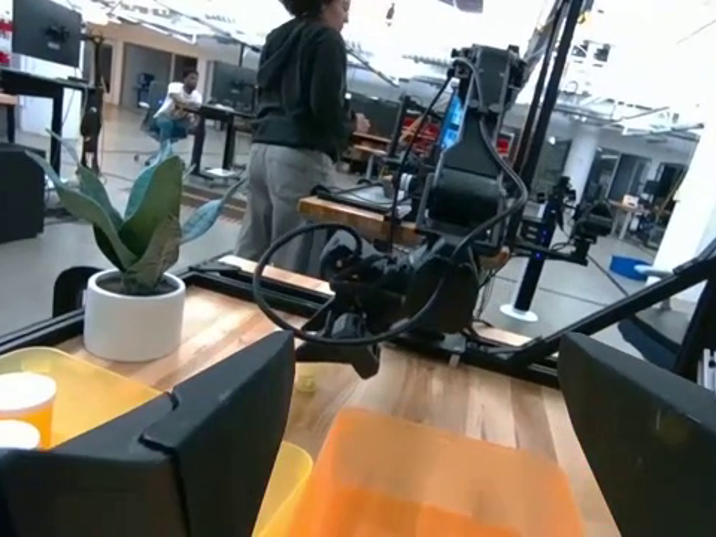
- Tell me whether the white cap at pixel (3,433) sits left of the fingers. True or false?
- true
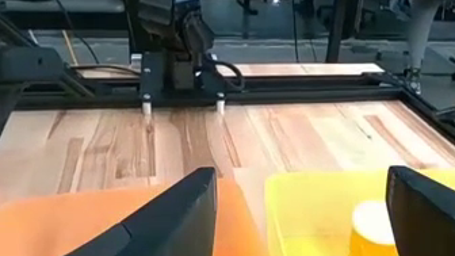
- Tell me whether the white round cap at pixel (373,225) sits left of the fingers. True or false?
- false
